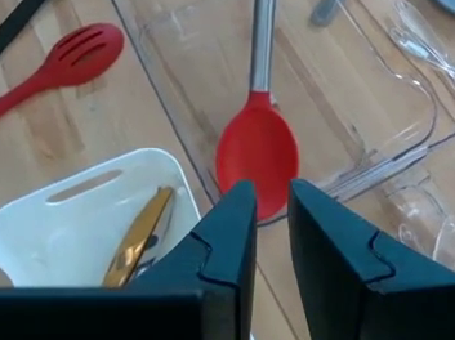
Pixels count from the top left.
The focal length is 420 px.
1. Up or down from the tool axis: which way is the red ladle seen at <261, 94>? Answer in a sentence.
In the end effector's frame, pointing straight at the red ladle seen at <261, 94> requires the gripper to move down.
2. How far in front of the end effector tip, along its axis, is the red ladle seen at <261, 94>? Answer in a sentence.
The remaining forward travel before the fingers are even with the red ladle seen at <261, 94> is 263 millimeters.
